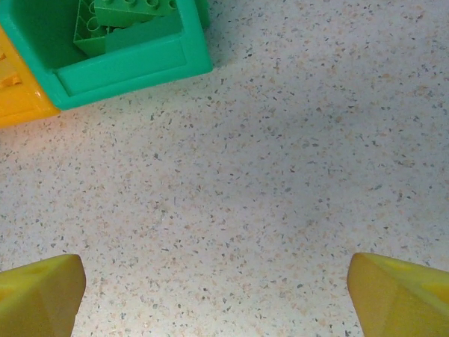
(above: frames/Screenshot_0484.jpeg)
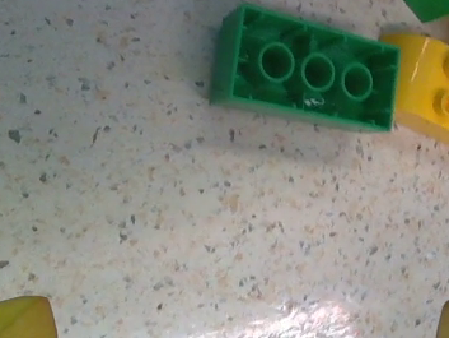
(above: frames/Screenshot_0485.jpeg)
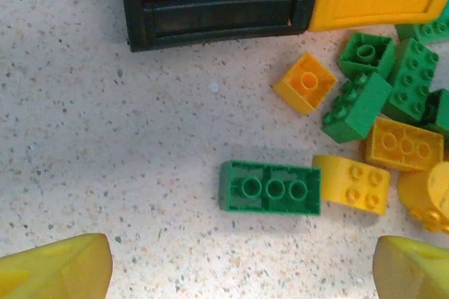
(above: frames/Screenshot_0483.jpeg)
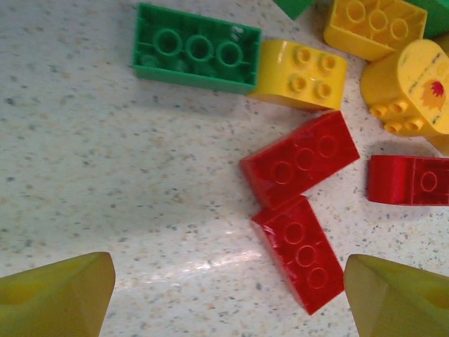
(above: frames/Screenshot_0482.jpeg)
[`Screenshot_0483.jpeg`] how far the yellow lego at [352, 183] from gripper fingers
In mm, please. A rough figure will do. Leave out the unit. 168
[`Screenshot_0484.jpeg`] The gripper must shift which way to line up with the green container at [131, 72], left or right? left
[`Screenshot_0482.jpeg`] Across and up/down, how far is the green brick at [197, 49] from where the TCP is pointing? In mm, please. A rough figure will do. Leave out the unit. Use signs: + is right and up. -17, 63
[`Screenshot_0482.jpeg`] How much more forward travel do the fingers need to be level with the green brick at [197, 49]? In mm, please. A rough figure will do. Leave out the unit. 89
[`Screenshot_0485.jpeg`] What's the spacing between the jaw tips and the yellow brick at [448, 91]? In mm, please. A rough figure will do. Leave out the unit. 141
